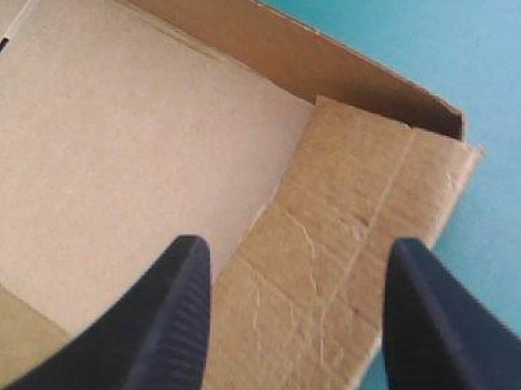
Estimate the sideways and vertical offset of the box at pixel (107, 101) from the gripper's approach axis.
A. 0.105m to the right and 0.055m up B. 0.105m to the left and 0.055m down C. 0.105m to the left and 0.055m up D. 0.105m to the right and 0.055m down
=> B
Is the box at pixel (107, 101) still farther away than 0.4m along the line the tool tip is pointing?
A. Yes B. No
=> B
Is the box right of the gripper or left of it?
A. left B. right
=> A
